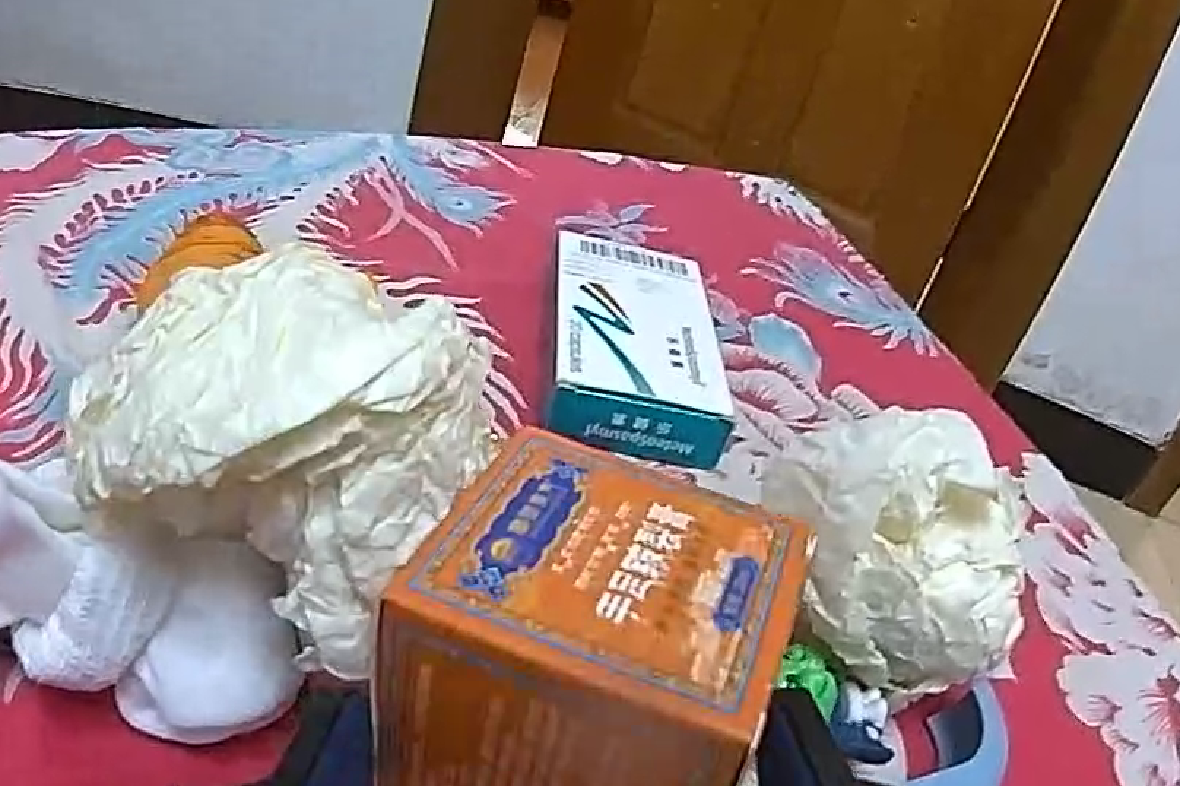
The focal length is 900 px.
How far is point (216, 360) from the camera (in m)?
0.107
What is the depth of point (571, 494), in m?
0.118
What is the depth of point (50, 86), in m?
1.280
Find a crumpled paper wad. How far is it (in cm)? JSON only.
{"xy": [279, 417], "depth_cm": 10.6}
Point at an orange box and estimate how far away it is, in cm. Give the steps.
Position in the image: (586, 665)
Opposite edges: (382, 600), (757, 743)
Apparent size = sqrt((757 - 382)^2 + (743 - 600)^2) = 401 px
Real size ≈ 4.5 cm
Depth = focal length * real size / apparent size = 900 * 4.5 / 401 = 10.1 cm
